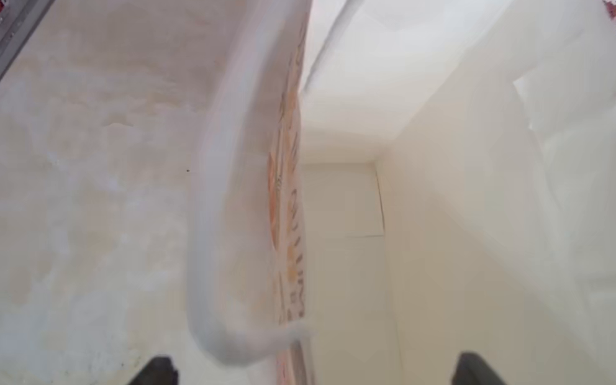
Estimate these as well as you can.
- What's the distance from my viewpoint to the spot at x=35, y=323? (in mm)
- About 335 millimetres.
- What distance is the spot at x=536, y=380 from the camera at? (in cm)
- About 21.7 centimetres.
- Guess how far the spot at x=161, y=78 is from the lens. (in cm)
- About 40.5 centimetres.
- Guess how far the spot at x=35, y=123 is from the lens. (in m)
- About 0.372 metres.
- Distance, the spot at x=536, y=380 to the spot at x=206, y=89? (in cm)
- About 34.3 centimetres.
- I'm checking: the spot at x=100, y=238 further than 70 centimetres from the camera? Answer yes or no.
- No.
